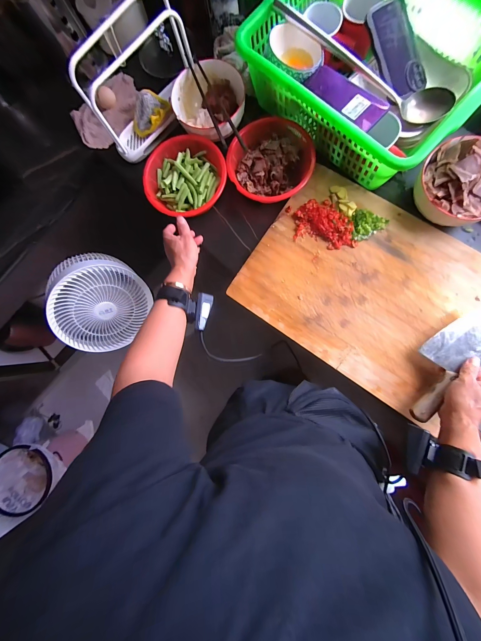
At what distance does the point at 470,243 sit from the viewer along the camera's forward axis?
0.519m

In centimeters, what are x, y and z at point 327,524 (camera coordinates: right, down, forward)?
(6.0, 14.1, 17.3)

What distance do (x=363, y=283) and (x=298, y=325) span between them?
0.154m

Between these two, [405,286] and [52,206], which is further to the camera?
[52,206]

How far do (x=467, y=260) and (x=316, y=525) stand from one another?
56.6 cm

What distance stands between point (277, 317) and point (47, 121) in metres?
0.898

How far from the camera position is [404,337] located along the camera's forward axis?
0.489 m

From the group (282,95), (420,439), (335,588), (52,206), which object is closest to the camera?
(335,588)

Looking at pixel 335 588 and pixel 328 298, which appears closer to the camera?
pixel 335 588

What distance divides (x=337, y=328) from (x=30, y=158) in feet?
3.466

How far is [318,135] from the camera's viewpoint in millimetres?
500

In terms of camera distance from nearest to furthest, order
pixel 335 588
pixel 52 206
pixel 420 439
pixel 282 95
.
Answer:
pixel 335 588 → pixel 420 439 → pixel 282 95 → pixel 52 206

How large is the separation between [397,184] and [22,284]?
1.107 meters

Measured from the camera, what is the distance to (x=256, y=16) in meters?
0.451

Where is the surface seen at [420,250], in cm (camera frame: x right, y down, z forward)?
(35.9, -13.9, 49.9)

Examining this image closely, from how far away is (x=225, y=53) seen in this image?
52.7cm

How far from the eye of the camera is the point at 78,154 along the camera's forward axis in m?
0.600

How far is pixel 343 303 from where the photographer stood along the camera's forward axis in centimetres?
50.6

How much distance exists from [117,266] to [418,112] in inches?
27.86

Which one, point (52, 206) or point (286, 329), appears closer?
point (286, 329)

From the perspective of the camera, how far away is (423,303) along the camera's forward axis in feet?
1.600

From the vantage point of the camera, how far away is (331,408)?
17.23 inches

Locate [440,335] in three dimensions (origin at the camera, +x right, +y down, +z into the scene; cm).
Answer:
(36.3, 2.8, 45.5)
